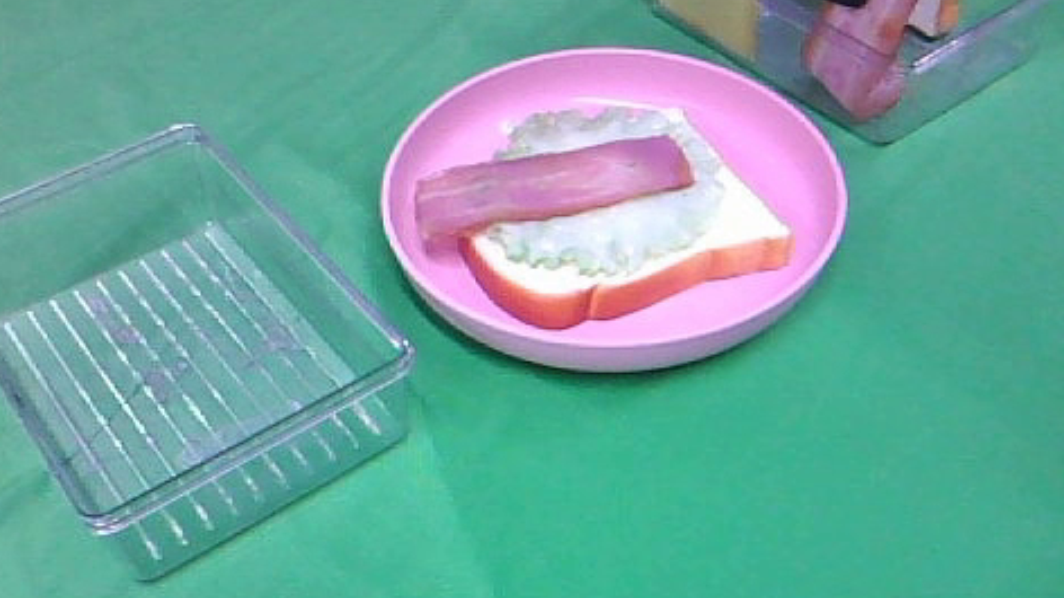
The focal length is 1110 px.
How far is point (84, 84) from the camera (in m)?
0.628
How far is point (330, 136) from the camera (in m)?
0.592
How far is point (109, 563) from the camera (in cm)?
42.8
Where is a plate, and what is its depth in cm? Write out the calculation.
Location: (774, 145)
Edges: (382, 209), (846, 209)
Span in pixels = 846 - 382 = 464 px
Physical span ≈ 20.8 cm
Depth = focal length * physical span / span in pixels = 1110 * 20.8 / 464 = 49.8 cm
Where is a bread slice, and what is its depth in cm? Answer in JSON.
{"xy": [742, 240], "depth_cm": 49.6}
